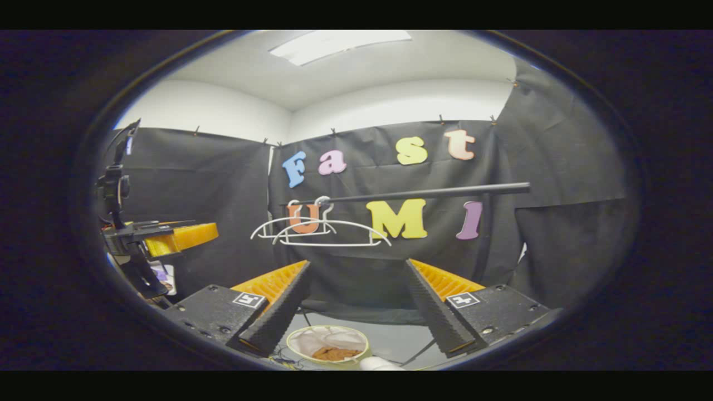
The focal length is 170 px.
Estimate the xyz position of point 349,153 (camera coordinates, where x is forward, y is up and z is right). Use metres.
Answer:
(0.971, 0.418, -0.045)

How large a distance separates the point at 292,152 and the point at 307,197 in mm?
387

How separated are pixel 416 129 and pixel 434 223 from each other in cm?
61.0

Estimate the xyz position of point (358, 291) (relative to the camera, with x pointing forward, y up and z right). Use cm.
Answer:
(109.6, -63.4, 1.1)

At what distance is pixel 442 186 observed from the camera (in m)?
0.778

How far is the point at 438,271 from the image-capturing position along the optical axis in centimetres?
11.1

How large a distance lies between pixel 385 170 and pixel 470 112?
0.852 meters

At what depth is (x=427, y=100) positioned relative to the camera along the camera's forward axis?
848mm

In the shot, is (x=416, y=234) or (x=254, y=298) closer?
(x=254, y=298)

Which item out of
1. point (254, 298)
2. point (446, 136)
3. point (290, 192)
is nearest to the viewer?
point (254, 298)

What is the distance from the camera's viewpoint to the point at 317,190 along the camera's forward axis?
105.9 centimetres

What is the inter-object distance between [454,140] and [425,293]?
95.5 cm

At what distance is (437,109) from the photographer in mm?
824

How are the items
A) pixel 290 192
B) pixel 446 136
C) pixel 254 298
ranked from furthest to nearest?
pixel 290 192 > pixel 446 136 > pixel 254 298

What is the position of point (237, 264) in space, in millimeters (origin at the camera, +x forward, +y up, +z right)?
(916, -411, -859)

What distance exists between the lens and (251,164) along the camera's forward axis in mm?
963

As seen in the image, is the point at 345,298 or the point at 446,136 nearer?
the point at 446,136

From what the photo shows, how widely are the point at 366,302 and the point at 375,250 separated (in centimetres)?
51.4

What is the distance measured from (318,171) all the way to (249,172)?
51.1 cm

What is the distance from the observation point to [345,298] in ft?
3.707

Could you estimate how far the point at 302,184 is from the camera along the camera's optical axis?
1.061 meters

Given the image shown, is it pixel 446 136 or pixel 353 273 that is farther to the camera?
pixel 353 273

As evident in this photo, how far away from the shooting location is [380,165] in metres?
0.911
